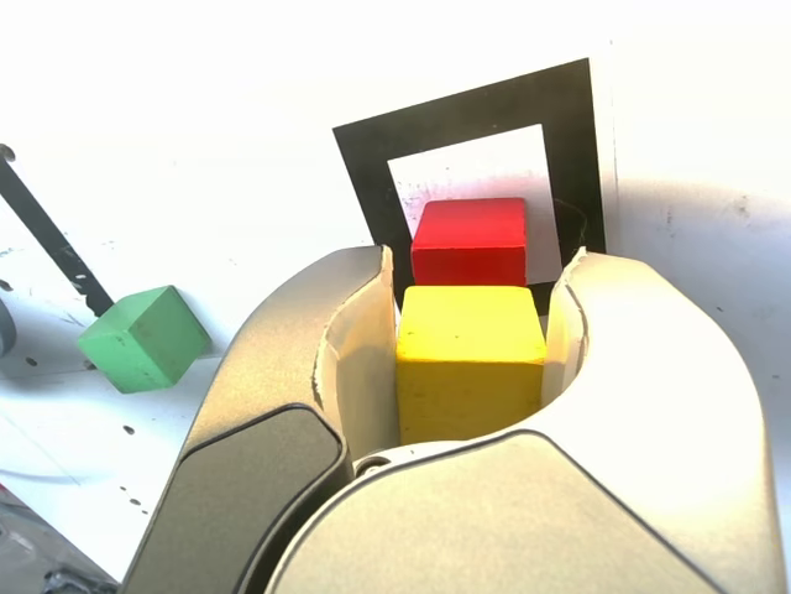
gripper aperture needed for the green cube at pixel column 143, row 337 (millimeters)? -> That'd be about 57 mm.
What is the distance between the red cube at pixel column 470, row 240 and the green cube at pixel column 143, row 337, measured point to point (millimeters)? -> Somewhere around 174 mm.
Please report the distance between the lens and the thin black strip. (in millimeters) -> Its depth is about 261 mm.
